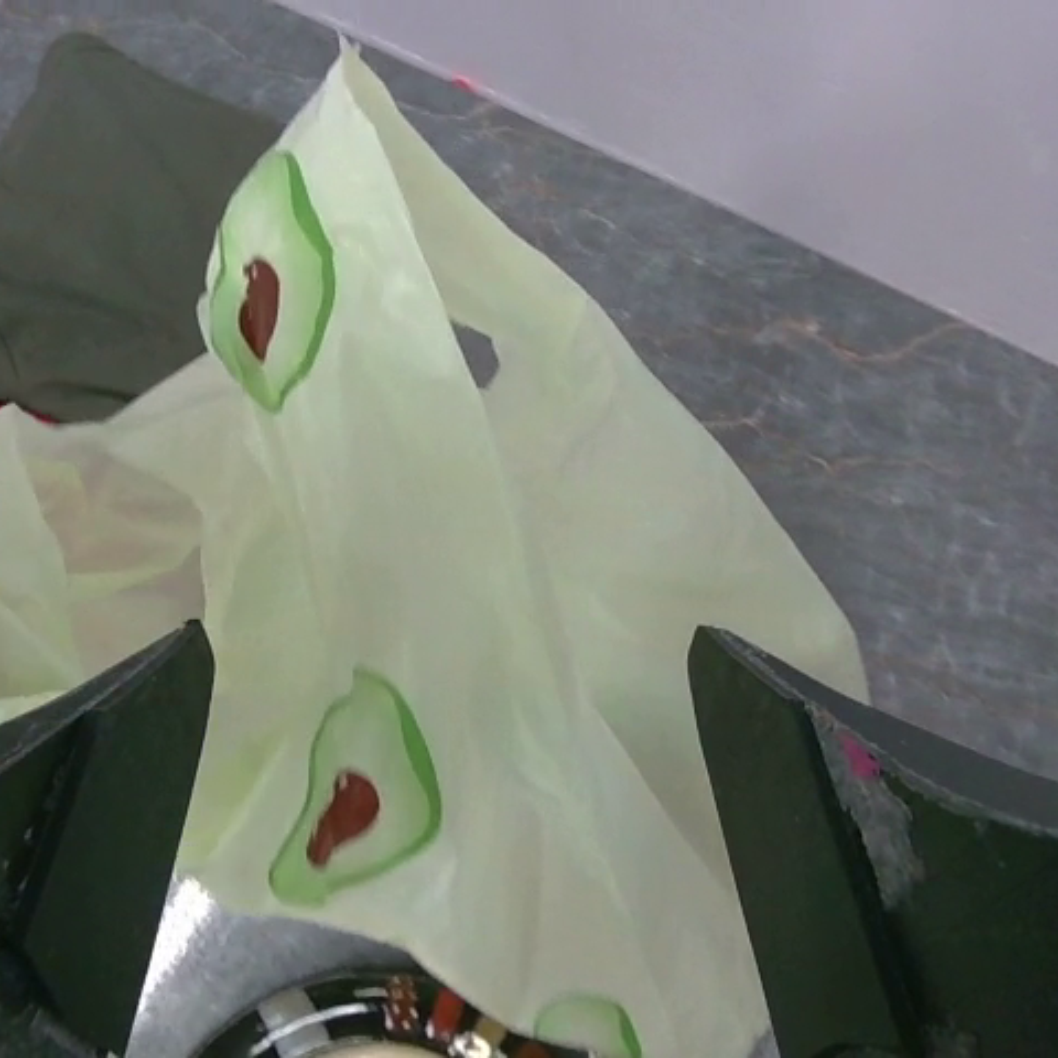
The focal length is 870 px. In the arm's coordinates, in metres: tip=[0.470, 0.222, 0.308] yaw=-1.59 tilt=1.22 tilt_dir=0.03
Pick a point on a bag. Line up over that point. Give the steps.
Bag: pixel (452, 583)
Going straight down, the gripper lands at: (520, 775)
Offset right in the picture ≈ -0.003 m
Offset up in the picture ≈ 0.021 m
Picture right, in the arm's axes = (cos(yaw), sin(yaw)) = (cos(-1.59), sin(-1.59)) = (-0.019, -1.000)
Picture up, in the arm's axes = (-sin(yaw), cos(yaw)) = (1.000, -0.019)
Move = offset right · picture right + offset up · picture up = -0.003 · (-0.019, -1.000) + 0.021 · (1.000, -0.019) = (0.021, 0.003) m
New position = tip + move = (0.470, 0.222) + (0.021, 0.003) = (0.491, 0.225) m
Length of the move = √(0.021² + 0.003²) = 0.021 m
Lined up before moving (within 0.02 m)? 0.021 ≥ 0.02, so no
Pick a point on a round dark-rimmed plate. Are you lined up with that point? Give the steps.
Round dark-rimmed plate: pixel (320, 1019)
Going straight down, the gripper lands at: (520, 775)
Offset right in the picture ≈ -0.090 m
Offset up in the picture ≈ -0.104 m
Picture right, in the arm's axes = (cos(yaw), sin(yaw)) = (cos(-1.59), sin(-1.59)) = (-0.019, -1.000)
Picture up, in the arm's axes = (-sin(yaw), cos(yaw)) = (1.000, -0.019)
Move = offset right · picture right + offset up · picture up = -0.090 · (-0.019, -1.000) + (-0.104) · (1.000, -0.019) = (-0.102, 0.092) m
New position = tip + move = (0.470, 0.222) + (-0.102, 0.092) = (0.368, 0.314) m
Length of the move = √((-0.102)² + 0.092²) = 0.137 m
Lined up (within 0.02 m)? 0.137 ≥ 0.02, so no
